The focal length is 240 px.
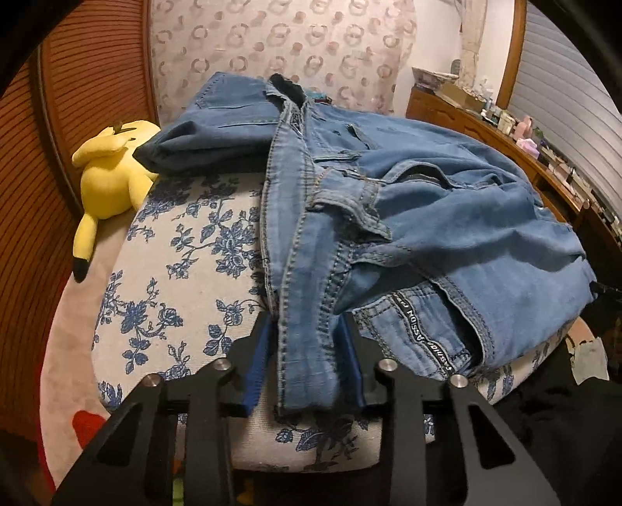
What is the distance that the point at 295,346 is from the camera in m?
0.099

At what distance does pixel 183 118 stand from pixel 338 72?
6.497 ft

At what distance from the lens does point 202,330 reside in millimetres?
123

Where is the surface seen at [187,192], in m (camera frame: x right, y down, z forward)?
(-0.108, -0.064, 0.198)

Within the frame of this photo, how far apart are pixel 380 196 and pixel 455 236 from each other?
0.198 feet

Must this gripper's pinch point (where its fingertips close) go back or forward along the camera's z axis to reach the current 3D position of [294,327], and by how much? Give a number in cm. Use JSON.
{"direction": "back", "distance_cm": 2.8}

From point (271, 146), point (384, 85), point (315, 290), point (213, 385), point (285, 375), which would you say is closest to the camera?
point (213, 385)

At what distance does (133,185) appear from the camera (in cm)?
38.2

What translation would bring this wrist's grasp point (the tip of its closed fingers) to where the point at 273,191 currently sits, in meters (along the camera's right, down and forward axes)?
(-0.023, -0.085, 0.038)

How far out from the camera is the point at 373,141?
28.5cm

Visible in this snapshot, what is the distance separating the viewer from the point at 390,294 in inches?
5.02

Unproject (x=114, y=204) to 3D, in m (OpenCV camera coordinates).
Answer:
(-0.425, -0.128, 0.405)

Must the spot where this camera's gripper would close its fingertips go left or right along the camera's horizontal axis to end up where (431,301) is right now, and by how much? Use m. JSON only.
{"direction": "right", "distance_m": 0.073}

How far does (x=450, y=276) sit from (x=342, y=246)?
7.4 centimetres

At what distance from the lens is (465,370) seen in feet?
0.330

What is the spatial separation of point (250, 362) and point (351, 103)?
7.368 ft

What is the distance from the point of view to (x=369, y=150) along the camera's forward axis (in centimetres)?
23.4

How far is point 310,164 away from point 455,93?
1.997m

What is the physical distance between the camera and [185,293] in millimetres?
135

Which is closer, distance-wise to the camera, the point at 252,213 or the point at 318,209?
the point at 318,209

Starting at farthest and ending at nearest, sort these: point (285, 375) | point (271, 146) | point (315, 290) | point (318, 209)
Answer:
point (271, 146), point (318, 209), point (315, 290), point (285, 375)

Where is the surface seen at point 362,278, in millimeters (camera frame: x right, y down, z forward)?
(30, 9, 127)

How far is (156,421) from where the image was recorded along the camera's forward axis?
0.163 ft

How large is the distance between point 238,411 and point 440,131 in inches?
20.34

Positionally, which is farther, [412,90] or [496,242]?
[412,90]

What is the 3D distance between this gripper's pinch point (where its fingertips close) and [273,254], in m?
0.045

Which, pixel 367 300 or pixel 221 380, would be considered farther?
pixel 367 300
